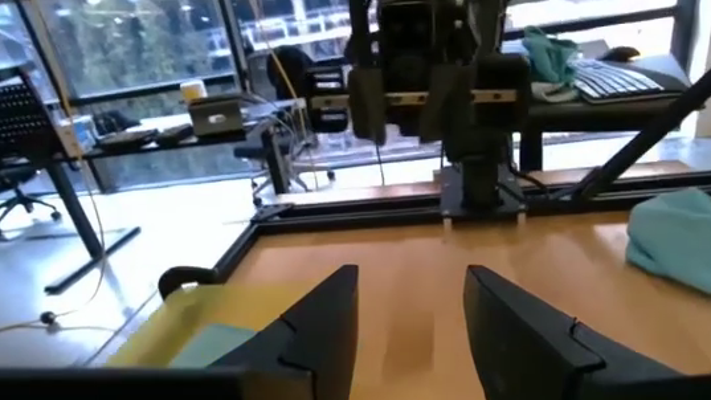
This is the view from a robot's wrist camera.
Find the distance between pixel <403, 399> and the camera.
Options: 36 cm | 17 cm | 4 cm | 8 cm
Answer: 36 cm
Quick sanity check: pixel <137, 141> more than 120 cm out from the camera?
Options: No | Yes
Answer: Yes
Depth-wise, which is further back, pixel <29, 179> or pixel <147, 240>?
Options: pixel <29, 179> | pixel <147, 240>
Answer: pixel <29, 179>
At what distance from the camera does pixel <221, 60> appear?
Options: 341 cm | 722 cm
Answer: 341 cm
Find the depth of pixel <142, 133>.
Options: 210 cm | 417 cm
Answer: 210 cm
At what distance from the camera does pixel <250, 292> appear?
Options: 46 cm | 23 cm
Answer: 46 cm
